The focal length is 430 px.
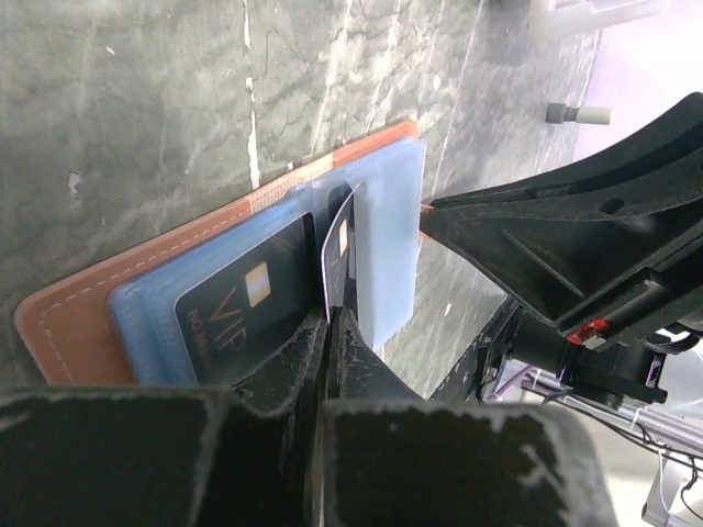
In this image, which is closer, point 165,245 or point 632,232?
point 165,245

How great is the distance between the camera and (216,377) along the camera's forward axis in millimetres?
114

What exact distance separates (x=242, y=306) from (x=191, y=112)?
0.052 meters

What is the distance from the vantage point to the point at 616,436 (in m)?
0.904

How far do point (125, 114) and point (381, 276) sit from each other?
0.122 metres

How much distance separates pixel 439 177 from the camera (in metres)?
0.233

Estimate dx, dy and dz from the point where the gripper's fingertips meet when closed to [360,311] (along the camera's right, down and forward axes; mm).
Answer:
(3, 0, 34)

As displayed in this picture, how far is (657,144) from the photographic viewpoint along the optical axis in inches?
6.64

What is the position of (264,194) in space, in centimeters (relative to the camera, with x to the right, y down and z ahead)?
(-2.6, -2.1, 12.8)

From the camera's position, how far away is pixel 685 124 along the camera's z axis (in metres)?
0.163

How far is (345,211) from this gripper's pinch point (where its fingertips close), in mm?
38

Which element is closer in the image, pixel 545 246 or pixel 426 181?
pixel 545 246

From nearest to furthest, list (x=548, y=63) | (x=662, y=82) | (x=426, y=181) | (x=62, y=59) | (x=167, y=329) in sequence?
(x=62, y=59)
(x=167, y=329)
(x=426, y=181)
(x=548, y=63)
(x=662, y=82)

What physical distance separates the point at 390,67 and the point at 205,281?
112mm

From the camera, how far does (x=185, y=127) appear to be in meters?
0.101

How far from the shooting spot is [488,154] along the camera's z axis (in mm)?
290

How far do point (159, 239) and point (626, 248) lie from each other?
0.579 ft

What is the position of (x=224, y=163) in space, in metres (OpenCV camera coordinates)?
(-0.033, -0.027, 0.113)

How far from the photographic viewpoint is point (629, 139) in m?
0.179

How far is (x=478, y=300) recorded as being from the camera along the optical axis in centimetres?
37.2

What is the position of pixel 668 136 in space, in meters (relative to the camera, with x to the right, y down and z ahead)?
(0.125, -0.051, 0.167)

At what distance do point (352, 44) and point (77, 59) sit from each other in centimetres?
8.9

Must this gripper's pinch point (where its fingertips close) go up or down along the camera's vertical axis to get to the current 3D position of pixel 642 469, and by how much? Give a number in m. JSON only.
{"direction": "down", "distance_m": 0.405}

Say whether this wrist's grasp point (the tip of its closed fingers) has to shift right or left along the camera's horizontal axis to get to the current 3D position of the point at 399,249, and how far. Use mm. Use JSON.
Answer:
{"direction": "right", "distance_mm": 21}

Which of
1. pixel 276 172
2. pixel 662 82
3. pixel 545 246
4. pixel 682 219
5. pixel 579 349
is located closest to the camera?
pixel 276 172

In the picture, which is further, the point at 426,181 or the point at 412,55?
the point at 426,181

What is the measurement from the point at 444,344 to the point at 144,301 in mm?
262
